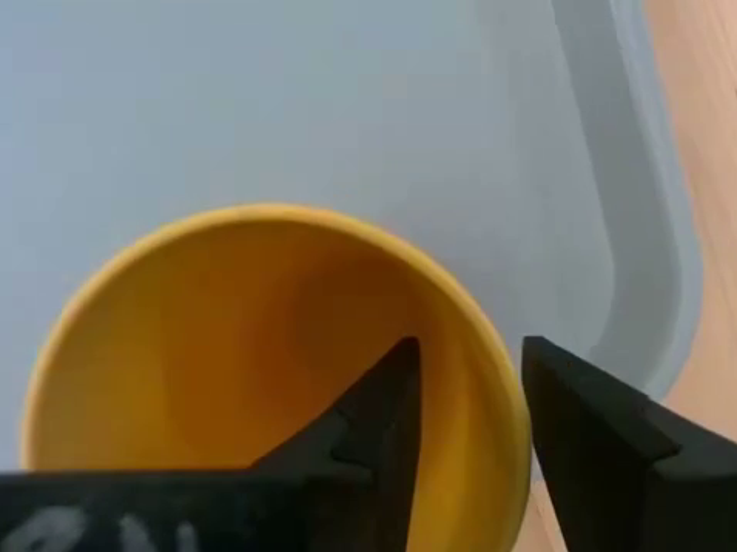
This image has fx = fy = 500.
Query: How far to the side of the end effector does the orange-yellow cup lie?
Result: left: 7.1 cm
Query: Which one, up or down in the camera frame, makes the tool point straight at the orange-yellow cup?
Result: down
